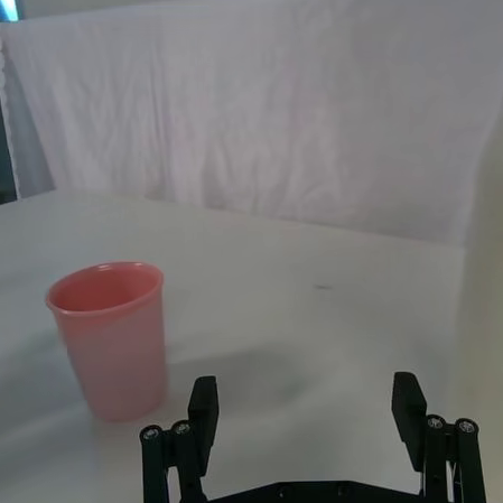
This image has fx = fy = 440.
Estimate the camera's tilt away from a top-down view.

68 degrees.

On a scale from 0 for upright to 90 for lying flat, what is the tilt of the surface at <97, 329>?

9 degrees.

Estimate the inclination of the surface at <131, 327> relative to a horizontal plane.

80 degrees.

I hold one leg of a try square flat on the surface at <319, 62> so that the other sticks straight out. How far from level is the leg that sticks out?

1 degree.

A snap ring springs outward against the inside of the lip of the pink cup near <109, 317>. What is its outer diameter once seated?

6.1cm.

